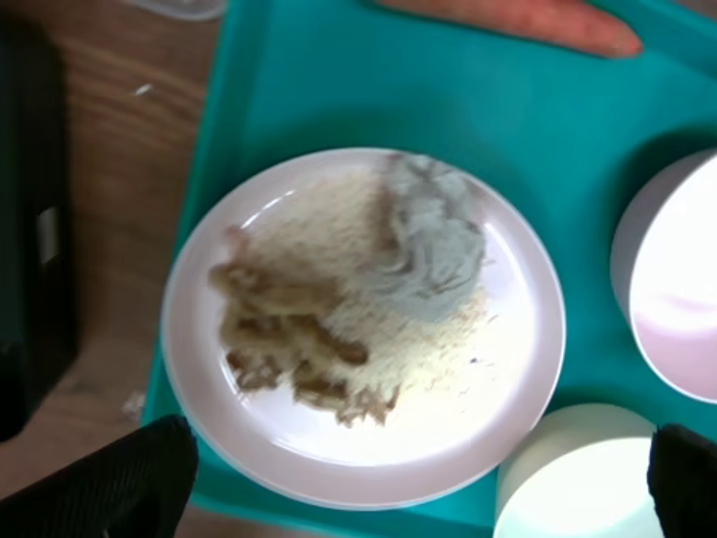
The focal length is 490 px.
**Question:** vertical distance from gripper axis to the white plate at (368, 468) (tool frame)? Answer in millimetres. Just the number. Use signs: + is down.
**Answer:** 139

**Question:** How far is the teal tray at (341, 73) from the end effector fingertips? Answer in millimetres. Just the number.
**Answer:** 166

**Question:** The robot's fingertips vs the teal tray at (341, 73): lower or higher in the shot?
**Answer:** lower

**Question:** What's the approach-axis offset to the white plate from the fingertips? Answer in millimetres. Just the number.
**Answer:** 118

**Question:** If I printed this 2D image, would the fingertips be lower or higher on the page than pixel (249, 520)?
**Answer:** higher

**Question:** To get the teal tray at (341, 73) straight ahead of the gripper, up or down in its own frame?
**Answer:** up

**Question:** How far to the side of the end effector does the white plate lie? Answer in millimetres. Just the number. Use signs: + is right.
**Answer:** -30

